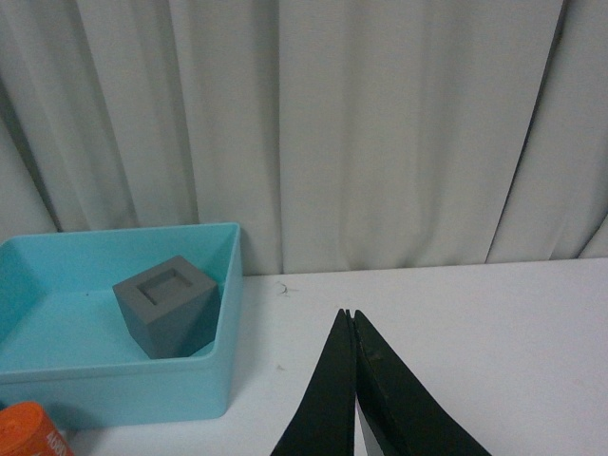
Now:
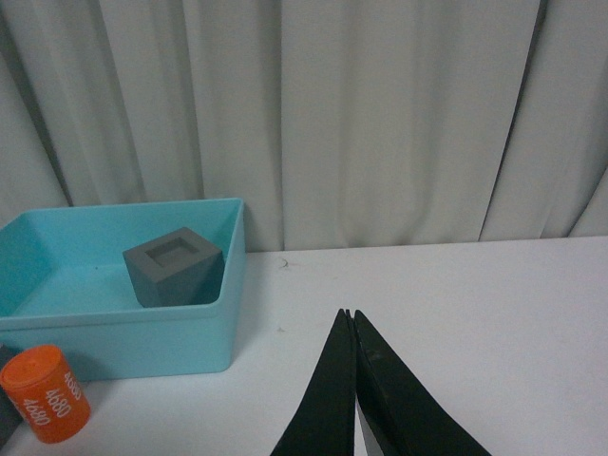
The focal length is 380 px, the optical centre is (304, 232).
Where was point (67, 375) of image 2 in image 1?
[50, 435]
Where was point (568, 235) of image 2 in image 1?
[578, 256]
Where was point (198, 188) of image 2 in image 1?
[191, 209]
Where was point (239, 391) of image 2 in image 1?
[237, 441]
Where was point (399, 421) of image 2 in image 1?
on the gripper
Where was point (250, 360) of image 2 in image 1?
[248, 403]
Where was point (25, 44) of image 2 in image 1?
[3, 64]
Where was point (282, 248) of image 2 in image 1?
[281, 271]
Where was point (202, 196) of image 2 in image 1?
[197, 218]
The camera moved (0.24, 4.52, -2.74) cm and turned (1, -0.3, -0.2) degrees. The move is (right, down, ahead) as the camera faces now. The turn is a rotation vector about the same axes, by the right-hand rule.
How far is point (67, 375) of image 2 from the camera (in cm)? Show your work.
Match in image 1: (50, 435)
Lens distortion: small
Corrected for the turn = (50, 435) rotated by (-1, 0.3, 0.2) degrees = (50, 442)
Parallax in y = 442 - 375 = 67 px
Pixels from centre = 442 - 232 = 210 px
Depth = (focal length * move down - pixels from centre * move ahead) / parallax = (380 * 4.52 - 210 * (-2.74)) / 67 = (1717.6 - (-575.4)) / 67 = 2293 / 67 = 34.2 cm
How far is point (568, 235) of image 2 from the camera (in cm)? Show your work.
Match in image 1: (578, 256)
Lens distortion: small
Corrected for the turn = (578, 256) rotated by (-1, 0.3, 0.2) degrees = (581, 264)
Parallax in y = 264 - 235 = 29 px
Pixels from centre = 264 - 232 = 32 px
Depth = (focal length * move down - pixels from centre * move ahead) / parallax = (380 * 4.52 - 32 * (-2.74)) / 29 = (1717.6 - (-87.68)) / 29 = 1805.28 / 29 = 62.3 cm
